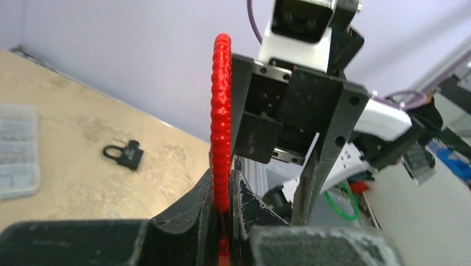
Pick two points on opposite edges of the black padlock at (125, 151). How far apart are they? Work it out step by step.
Real size ≈ 8.8 cm
Edge pixels: (108, 144), (141, 158)
Size in pixels = √((141 - 108)² + (158 - 144)²) = 36 px
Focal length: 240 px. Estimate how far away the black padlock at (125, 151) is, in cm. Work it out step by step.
Distance from the camera = focal length · real size / size in pixels = 240 · 8.8 / 36 = 58.7 cm
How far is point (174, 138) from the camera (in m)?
0.735
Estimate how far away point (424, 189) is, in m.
2.373
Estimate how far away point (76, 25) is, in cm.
63.9
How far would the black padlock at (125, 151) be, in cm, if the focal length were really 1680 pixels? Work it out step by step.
Distance from the camera = focal length · real size / size in pixels = 1680 · 8.8 / 36 = 410.7 cm
